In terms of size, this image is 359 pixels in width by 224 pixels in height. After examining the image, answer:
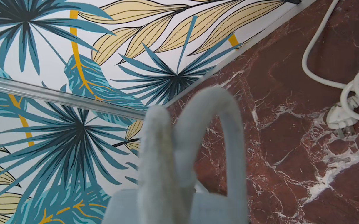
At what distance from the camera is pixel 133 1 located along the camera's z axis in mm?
411

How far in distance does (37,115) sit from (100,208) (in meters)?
0.369

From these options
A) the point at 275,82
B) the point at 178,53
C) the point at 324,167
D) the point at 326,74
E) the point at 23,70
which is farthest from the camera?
the point at 23,70

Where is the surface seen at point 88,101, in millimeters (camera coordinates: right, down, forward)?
(-352, -40, 763)

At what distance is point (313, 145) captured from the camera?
13.08 inches

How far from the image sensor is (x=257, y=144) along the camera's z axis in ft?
1.365

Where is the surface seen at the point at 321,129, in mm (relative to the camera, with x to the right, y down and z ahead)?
(232, 28, 328)

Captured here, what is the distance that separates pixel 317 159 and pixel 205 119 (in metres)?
0.343

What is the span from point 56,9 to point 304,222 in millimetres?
608

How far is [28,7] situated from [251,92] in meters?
0.518

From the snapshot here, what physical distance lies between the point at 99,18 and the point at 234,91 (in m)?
0.356

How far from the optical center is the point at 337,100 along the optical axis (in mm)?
316

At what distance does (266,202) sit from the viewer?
378 mm

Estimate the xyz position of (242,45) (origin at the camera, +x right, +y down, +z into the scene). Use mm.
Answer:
(168, -166, 528)

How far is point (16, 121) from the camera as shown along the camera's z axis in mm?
631

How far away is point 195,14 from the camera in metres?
0.446

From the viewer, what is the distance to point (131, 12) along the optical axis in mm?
433

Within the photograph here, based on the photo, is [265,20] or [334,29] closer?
[334,29]

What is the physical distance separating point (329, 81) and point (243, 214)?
1.066ft

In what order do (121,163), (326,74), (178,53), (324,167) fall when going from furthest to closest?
(121,163) → (178,53) → (326,74) → (324,167)

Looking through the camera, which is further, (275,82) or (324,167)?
(275,82)

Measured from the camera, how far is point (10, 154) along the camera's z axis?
0.596m

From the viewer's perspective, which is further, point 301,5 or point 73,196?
point 73,196
